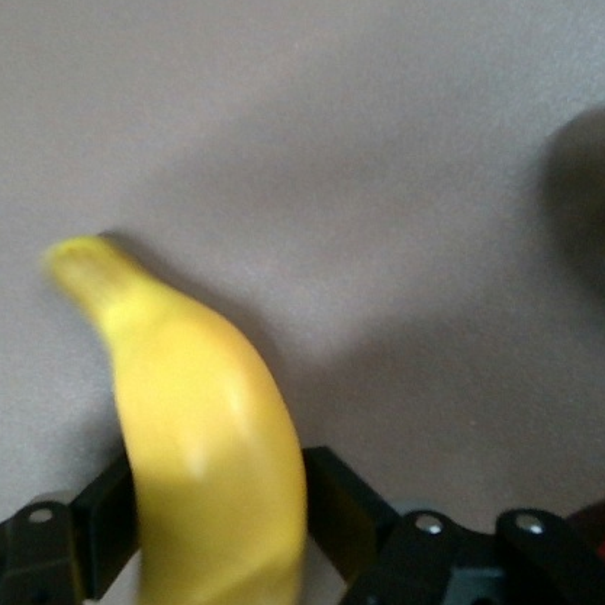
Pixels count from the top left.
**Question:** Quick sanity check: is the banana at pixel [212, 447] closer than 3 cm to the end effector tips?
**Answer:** No

